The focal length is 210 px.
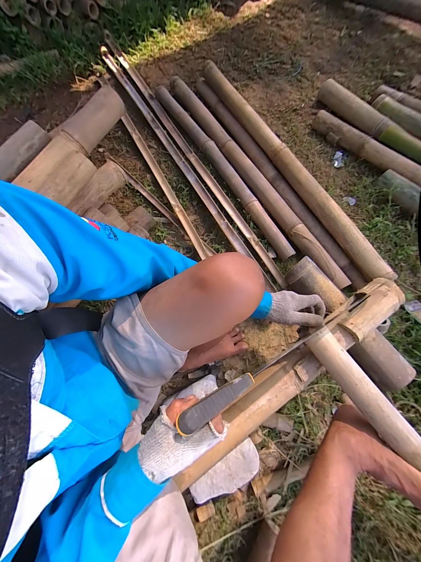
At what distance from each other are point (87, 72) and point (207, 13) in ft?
2.608

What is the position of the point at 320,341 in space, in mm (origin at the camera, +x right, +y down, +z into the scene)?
(245, 134, 470)

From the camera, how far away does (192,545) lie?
0.341m

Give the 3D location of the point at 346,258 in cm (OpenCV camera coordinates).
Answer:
(46.6, -7.6, 72.4)

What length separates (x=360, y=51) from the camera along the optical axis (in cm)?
114.4

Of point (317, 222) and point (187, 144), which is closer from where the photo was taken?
point (317, 222)

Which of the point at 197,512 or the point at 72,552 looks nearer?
the point at 72,552

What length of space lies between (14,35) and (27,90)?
0.265m

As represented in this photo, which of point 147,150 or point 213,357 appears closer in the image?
point 213,357

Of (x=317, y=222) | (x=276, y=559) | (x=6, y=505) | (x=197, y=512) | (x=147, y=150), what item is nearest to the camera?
(x=6, y=505)

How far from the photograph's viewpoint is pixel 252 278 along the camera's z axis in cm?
28.1

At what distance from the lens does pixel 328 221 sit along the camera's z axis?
2.427ft

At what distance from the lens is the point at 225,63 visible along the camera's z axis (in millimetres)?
1116

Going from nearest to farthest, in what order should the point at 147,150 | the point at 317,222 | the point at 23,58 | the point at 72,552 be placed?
1. the point at 72,552
2. the point at 317,222
3. the point at 147,150
4. the point at 23,58

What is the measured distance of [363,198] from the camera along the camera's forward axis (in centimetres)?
85.9

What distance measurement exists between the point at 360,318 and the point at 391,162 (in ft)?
2.393

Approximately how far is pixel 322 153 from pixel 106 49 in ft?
3.923

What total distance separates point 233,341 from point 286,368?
0.651 ft

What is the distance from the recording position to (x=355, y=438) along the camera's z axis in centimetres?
43.5

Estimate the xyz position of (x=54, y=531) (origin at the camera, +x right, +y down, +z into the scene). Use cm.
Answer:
(-19.3, 30.8, 26.2)

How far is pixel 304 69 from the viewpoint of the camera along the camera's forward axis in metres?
1.127

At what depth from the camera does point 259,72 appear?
110.5cm

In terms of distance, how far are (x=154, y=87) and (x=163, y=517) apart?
1.485 meters
